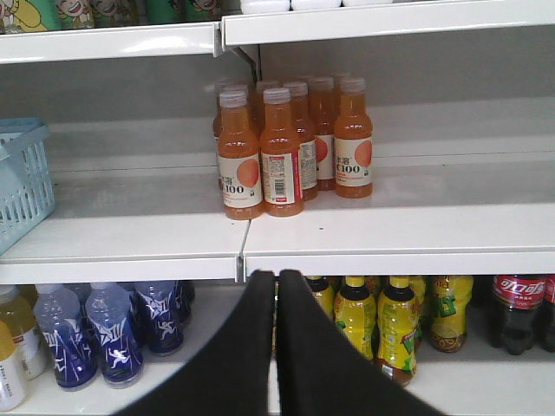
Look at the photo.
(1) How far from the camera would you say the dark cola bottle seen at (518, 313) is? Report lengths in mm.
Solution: 731 mm.
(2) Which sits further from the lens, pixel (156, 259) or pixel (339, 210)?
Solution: Pixel (339, 210).
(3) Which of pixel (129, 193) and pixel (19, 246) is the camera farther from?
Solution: Pixel (129, 193).
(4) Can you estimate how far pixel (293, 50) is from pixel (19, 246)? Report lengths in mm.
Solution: 570 mm.
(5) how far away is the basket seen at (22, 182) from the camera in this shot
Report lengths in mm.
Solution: 660 mm.
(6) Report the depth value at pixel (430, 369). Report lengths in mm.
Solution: 748 mm.
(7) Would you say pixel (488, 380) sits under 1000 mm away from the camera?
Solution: Yes.
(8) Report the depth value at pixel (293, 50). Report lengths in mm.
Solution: 812 mm.
